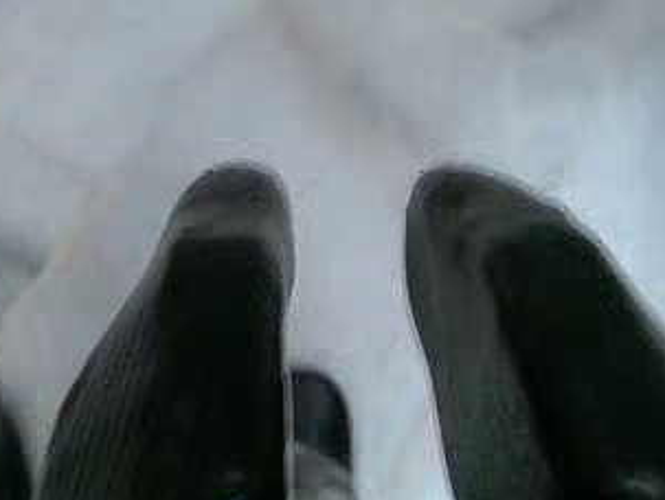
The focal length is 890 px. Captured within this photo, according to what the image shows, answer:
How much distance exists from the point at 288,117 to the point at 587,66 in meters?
0.215

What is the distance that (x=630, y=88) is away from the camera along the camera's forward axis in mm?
653

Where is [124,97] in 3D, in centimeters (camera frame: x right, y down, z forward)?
(-15.9, -11.6, 65.8)

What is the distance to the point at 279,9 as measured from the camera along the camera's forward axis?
662 mm

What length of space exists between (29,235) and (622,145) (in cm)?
43.4

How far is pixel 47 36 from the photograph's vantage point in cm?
66.6

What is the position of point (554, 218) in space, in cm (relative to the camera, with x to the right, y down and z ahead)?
(1.9, -0.3, 8.0)

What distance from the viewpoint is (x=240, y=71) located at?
658mm

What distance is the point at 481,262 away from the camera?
7.6cm

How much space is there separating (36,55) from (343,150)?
25.1 cm

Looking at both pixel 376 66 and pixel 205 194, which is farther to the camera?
pixel 376 66

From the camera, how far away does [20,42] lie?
667 millimetres

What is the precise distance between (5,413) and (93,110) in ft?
0.773

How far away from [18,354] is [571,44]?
46.2 centimetres

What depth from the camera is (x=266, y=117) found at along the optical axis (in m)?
0.654

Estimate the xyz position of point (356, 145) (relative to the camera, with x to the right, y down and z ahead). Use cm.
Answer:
(1.6, -7.6, 65.1)

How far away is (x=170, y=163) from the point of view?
0.653m

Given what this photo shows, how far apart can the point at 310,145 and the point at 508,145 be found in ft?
0.458

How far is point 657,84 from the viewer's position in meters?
0.653
